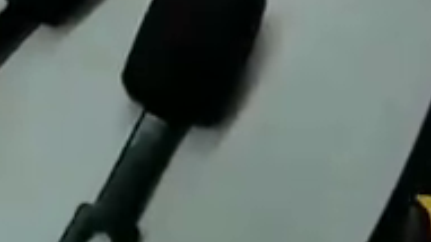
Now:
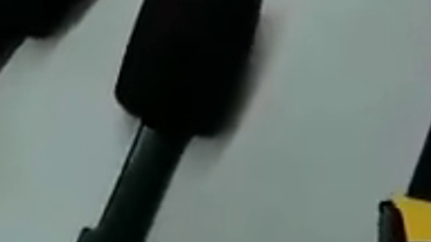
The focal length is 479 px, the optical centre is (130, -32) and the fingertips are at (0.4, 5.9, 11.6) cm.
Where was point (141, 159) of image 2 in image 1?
[141, 143]
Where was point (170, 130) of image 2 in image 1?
[171, 118]
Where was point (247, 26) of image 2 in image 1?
[250, 27]
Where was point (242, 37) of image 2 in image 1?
[245, 37]
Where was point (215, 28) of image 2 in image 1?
[220, 28]
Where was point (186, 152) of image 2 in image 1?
[185, 140]
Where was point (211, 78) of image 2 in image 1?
[213, 73]
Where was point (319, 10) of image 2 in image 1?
[322, 17]
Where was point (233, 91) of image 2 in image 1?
[234, 86]
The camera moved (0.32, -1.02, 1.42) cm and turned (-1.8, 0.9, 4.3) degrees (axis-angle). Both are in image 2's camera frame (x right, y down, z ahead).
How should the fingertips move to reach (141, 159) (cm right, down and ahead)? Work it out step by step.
In image 1: (141, 143)
Lens distortion: too large to triangulate
Estimated depth ≈ 18.7 cm
Right of the camera ≈ 0.4 cm
Down from the camera ≈ 7.9 cm
From the fingertips = (right, down, depth) - fingertips = (0.4, 7.9, 18.7) - (0.4, 5.9, 11.6) = (0.0, 2.0, 7.1) cm
Is that point where the fingertips would close? no
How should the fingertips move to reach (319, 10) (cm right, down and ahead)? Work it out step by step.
In image 1: (322, 17)
Lens distortion: large, but it has little effect on this depth
Corrected for the turn = (322, 17) rotated by (1.8, -0.9, -4.3) degrees = (315, -13)
Shift in y = -13 - 10 = -23 px
Pixels from centre = -13 - (-32) = 19 px
Depth = (focal length × move down - pixels from centre × move ahead) / shift = (479 × (-1.02) - 19 × 1.42) / (-23) = (-488.58 - 26.98) / (-23) = -515.56 / (-23) = 22.4 cm
Right of the camera ≈ 9.3 cm
Down from the camera ≈ 2.0 cm
From the fingertips = (right, down, depth) - fingertips = (9.3, 2.0, 22.4) - (0.4, 5.9, 11.6) = (8.9, -3.9, 10.8) cm
Is that point where the fingertips would close? no
